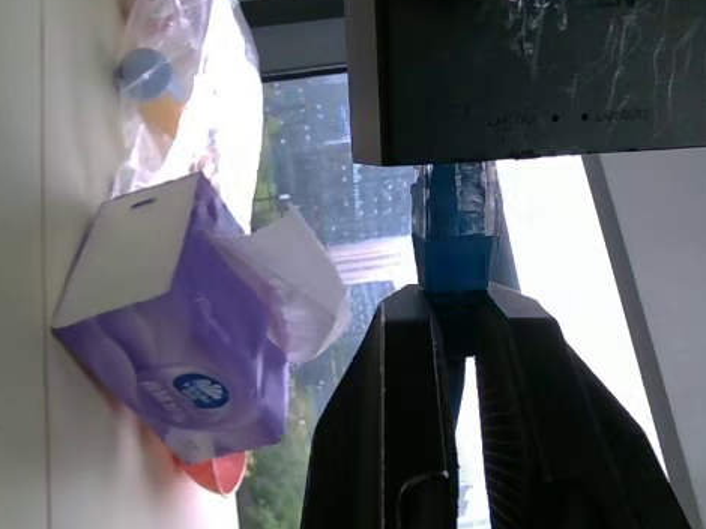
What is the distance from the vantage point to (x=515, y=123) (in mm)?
73

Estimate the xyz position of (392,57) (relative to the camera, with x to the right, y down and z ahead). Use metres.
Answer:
(0.004, -0.023, 0.067)

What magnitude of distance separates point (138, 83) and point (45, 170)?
0.447 ft

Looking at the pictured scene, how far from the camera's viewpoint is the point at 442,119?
0.070m

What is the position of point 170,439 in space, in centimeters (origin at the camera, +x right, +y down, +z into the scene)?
(-9.1, 8.7, 29.4)

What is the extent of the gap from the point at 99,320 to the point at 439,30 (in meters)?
0.200

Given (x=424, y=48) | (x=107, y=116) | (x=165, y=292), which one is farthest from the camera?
(x=107, y=116)

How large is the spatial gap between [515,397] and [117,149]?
321 mm

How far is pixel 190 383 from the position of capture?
10.33 inches

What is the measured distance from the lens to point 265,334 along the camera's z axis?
0.287 metres

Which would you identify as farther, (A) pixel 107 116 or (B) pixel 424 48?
(A) pixel 107 116

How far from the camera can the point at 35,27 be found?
0.821 feet

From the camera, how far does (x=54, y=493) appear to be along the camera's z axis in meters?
0.212

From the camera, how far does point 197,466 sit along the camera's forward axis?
358 mm

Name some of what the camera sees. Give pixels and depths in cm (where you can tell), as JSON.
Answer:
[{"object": "cable", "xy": [449, 257]}, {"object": "box", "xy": [541, 26], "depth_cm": 7.0}]

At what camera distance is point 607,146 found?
77 mm

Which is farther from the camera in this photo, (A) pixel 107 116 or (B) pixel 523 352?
(A) pixel 107 116
